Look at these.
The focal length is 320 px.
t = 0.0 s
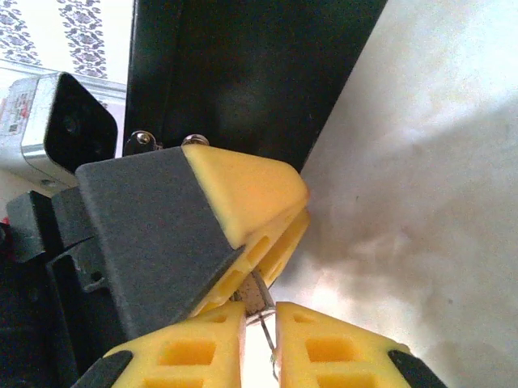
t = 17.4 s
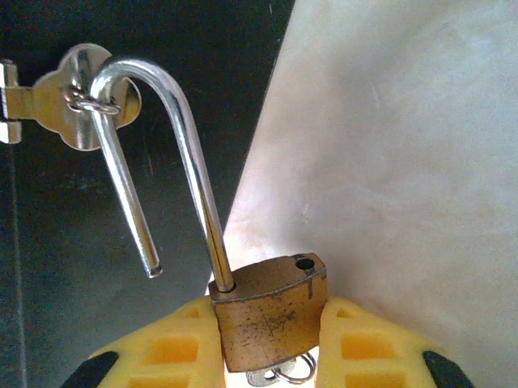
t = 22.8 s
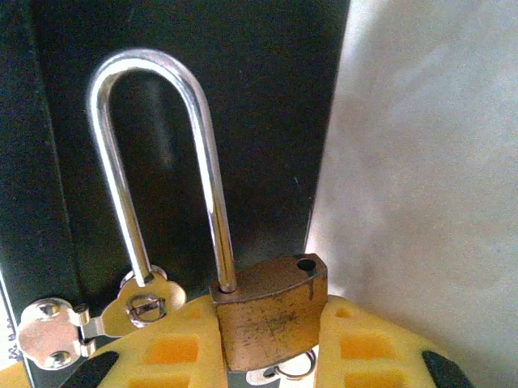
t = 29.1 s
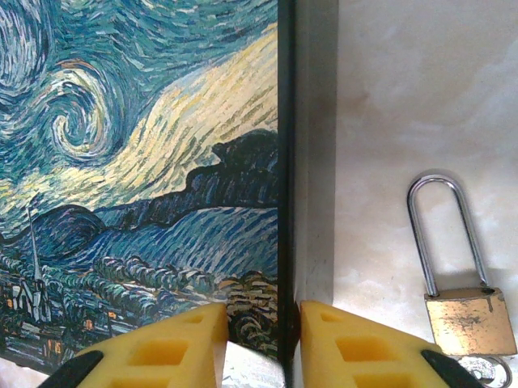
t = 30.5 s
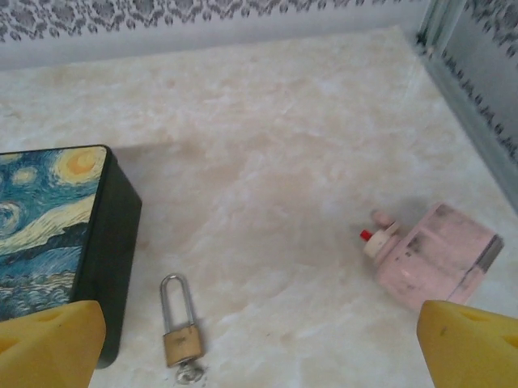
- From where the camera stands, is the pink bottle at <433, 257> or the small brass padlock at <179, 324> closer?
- The pink bottle
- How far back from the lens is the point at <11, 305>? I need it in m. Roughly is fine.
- 0.21 m
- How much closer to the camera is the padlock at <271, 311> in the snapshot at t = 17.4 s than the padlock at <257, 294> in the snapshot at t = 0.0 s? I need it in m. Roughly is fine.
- 0.02 m
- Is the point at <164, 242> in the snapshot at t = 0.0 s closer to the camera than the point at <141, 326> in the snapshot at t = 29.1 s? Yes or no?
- Yes
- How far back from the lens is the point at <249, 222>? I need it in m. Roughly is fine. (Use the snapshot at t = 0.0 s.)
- 0.08 m
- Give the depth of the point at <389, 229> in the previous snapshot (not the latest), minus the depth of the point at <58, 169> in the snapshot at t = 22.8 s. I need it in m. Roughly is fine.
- 0.07 m
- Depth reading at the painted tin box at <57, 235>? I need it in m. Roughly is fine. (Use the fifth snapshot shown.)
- 0.24 m
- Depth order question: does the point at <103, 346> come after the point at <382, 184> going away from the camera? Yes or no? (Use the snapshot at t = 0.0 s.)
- No
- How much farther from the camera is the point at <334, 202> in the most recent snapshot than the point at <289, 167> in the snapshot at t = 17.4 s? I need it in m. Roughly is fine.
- 0.24 m
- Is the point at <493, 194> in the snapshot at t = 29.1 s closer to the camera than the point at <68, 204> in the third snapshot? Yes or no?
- No
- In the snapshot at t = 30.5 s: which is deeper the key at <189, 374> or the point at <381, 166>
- The point at <381, 166>
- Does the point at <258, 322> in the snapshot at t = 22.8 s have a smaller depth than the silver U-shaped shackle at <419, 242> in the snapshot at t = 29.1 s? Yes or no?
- Yes
